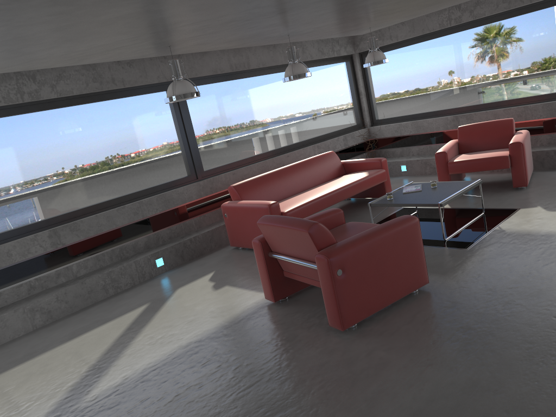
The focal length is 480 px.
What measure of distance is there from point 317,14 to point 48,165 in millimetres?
3643

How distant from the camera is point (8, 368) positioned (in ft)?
14.7

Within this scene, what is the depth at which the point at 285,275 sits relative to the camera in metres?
4.54

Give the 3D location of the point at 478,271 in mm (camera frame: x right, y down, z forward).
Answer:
(1799, 569, 4330)

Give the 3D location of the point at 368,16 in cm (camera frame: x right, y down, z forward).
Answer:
(115, -243, 607)

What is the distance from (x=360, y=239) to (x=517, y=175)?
3.86m

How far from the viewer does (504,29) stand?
25.3ft

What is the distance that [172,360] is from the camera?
3931 mm

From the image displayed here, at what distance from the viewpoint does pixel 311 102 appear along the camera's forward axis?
898 centimetres

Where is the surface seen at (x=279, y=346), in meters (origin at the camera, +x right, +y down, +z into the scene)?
(0.01, 1.08, 3.78)

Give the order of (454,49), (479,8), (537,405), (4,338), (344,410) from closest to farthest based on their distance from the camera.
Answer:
(537,405) → (344,410) → (4,338) → (479,8) → (454,49)

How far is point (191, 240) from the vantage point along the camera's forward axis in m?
6.70

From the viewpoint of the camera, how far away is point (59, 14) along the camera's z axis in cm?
301

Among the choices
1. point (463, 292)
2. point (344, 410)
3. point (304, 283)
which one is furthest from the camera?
point (304, 283)

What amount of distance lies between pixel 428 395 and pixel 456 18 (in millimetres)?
7016

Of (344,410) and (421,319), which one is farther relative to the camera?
(421,319)

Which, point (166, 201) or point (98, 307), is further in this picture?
point (166, 201)

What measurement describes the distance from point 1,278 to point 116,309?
1.33 m

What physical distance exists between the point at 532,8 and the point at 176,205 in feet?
20.0

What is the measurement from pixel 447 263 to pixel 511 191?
2573 millimetres

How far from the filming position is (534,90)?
7662mm

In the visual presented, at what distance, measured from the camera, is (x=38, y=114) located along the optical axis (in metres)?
5.78
